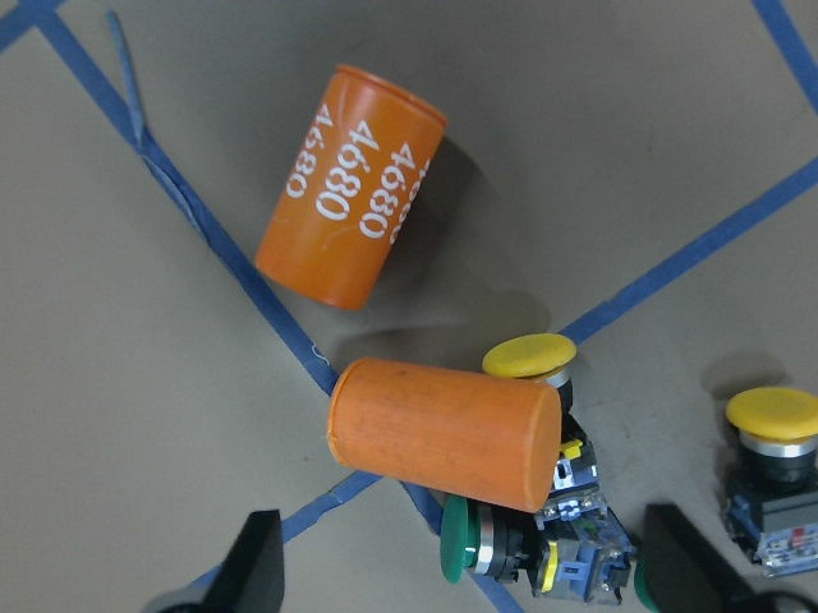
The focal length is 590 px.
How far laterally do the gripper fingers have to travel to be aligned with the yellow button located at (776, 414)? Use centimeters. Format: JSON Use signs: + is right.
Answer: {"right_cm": 14.1}
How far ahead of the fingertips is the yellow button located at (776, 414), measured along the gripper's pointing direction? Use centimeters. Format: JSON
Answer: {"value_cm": 9.3}
